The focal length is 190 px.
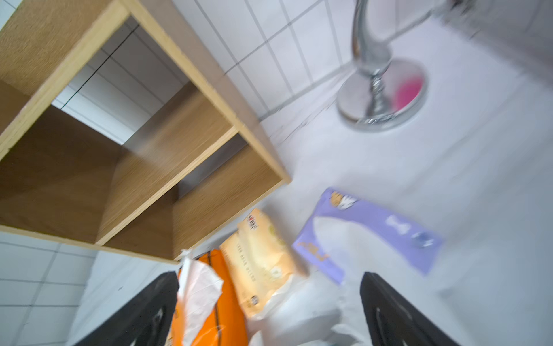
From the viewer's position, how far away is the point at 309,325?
0.262 m

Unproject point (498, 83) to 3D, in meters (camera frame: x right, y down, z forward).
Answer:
(0.331, -0.120, 0.280)

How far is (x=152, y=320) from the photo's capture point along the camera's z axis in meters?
0.077

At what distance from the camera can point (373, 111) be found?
13.41 inches

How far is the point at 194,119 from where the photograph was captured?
1.126 ft

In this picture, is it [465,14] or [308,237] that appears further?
[465,14]

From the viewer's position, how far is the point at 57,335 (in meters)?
0.543

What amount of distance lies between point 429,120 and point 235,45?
0.391m

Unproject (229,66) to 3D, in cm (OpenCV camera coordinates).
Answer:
(-9.5, -23.0, 44.8)

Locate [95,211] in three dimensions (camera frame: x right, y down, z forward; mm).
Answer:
(-301, 62, 332)

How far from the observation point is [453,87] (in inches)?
12.23

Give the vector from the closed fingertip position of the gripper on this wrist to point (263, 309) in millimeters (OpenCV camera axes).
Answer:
(-10, 119, 163)

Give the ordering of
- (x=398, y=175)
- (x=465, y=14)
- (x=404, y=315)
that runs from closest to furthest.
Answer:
(x=404, y=315) → (x=398, y=175) → (x=465, y=14)

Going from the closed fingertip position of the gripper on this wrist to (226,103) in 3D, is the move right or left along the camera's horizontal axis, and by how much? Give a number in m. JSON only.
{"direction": "left", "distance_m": 0.057}

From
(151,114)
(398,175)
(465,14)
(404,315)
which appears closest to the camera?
(404,315)

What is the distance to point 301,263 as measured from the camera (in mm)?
305

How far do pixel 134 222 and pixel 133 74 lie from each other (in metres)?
0.309

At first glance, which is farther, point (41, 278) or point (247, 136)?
point (41, 278)

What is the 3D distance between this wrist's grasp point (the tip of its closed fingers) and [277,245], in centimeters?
19.5

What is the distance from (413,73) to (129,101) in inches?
24.51

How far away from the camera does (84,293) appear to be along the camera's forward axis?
591mm

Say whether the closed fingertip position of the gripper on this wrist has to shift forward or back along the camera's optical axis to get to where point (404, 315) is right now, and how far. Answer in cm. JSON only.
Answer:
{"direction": "back", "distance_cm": 2.8}

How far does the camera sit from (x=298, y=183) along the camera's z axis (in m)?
0.374

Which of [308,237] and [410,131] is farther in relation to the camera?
[410,131]

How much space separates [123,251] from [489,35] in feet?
2.386

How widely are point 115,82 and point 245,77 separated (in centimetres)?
30.2

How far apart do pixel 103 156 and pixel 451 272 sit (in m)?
0.604
